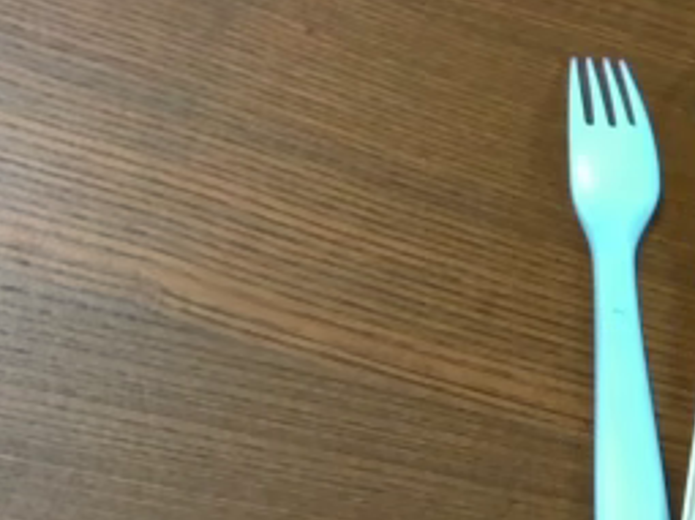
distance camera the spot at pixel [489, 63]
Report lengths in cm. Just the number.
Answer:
25
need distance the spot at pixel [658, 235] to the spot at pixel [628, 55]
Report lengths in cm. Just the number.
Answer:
5
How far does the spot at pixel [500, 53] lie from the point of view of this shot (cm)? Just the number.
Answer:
25
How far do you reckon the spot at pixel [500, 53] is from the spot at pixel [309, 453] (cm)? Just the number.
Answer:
12
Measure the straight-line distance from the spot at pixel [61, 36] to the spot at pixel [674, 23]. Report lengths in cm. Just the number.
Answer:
17
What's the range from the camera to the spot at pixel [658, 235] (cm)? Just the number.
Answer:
24
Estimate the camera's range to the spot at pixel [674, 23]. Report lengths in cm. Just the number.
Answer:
26
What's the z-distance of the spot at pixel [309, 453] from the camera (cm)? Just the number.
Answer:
23
